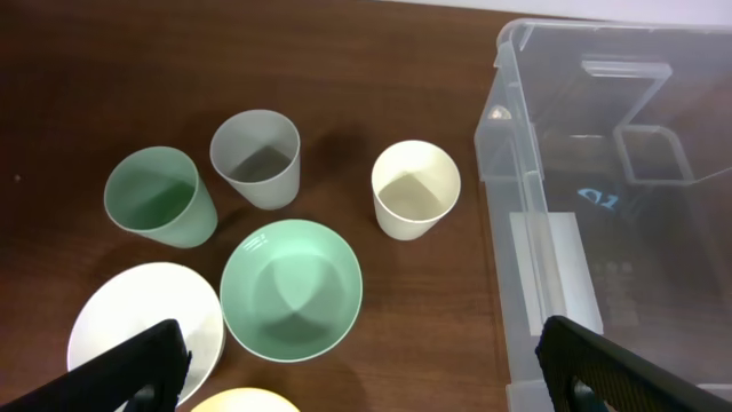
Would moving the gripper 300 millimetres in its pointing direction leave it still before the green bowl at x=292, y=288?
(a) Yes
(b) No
(b)

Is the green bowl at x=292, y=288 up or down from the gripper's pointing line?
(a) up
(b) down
(b)

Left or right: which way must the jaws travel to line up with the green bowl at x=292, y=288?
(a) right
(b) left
(b)

